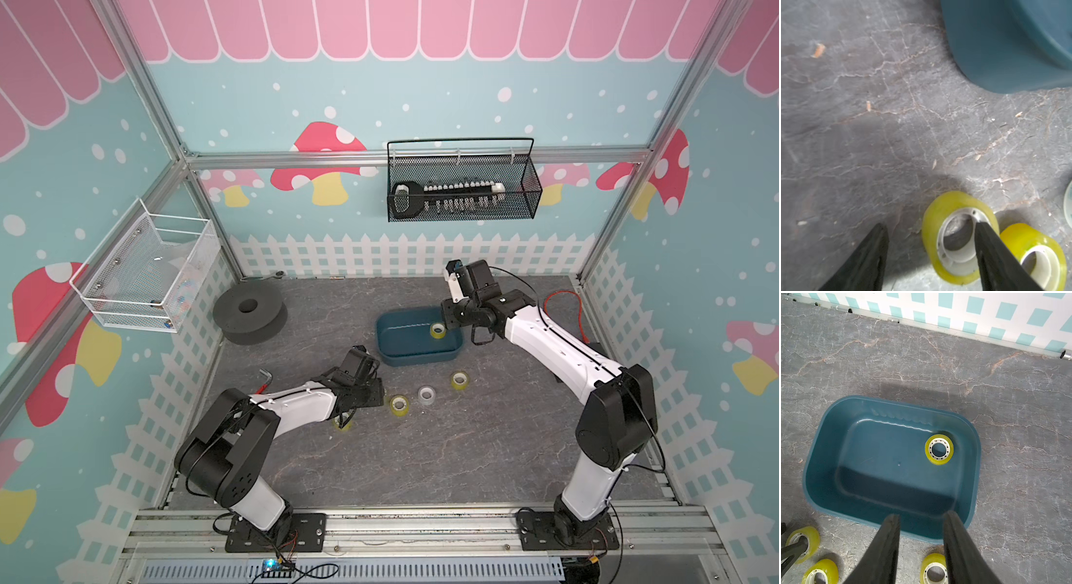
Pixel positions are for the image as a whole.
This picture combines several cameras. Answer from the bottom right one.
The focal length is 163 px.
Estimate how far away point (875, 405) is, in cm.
26.9
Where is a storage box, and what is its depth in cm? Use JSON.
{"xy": [817, 443], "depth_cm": 25.5}
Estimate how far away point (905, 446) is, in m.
0.299
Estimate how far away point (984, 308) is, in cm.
32.5
